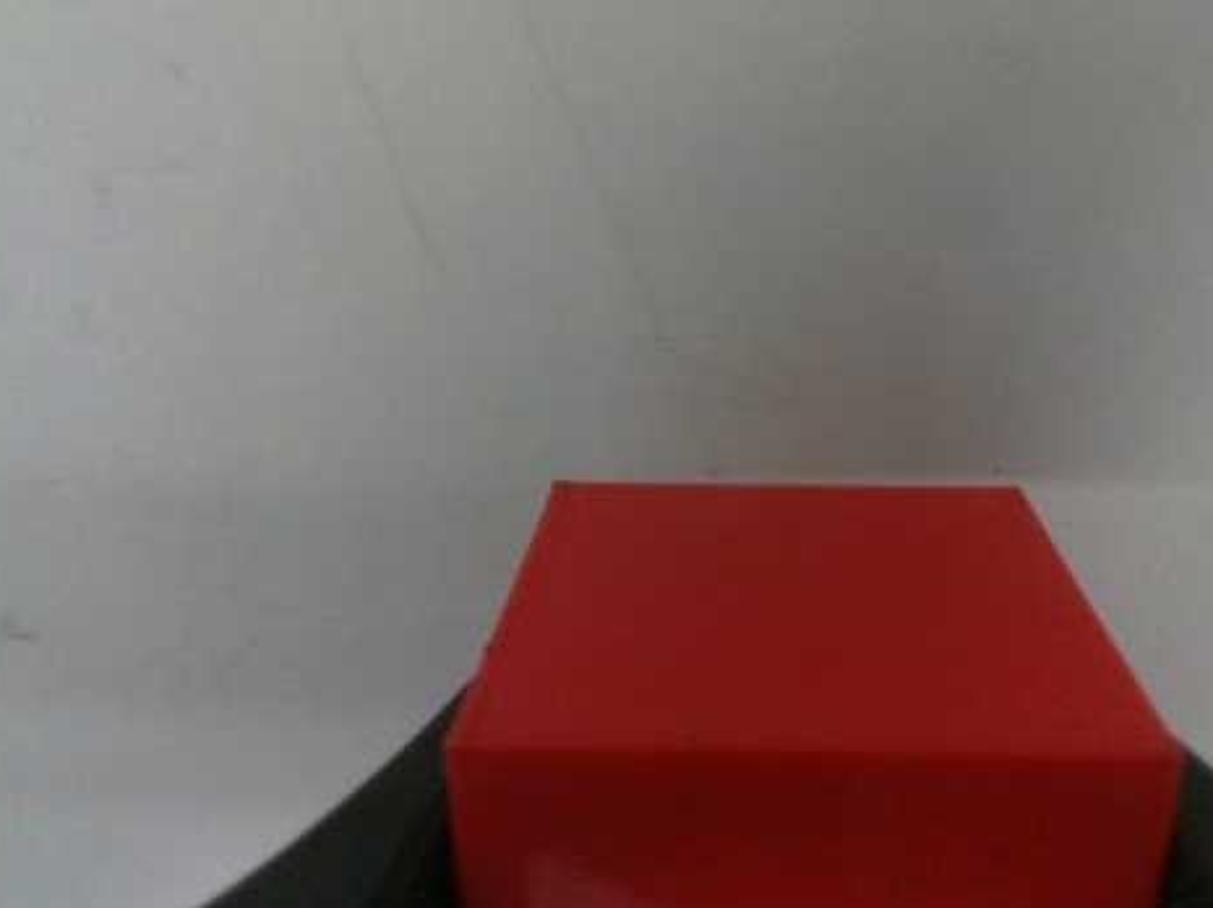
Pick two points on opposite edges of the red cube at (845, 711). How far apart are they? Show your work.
Real span ≈ 5.5 cm
Endpoints: (460, 711), (1154, 711)
Span in pixels = 1154 − 460 = 694 px
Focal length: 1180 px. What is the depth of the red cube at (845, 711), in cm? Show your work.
Distance from the camera = focal length × real span ÷ span in pixels = 1180 × 5.5 ÷ 694 = 9.4 cm
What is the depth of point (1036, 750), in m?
0.087
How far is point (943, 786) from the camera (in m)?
0.086
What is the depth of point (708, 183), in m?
0.158
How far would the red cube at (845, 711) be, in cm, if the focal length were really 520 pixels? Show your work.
Distance from the camera = focal length × real span ÷ span in pixels = 520 × 5.5 ÷ 694 = 4.1 cm
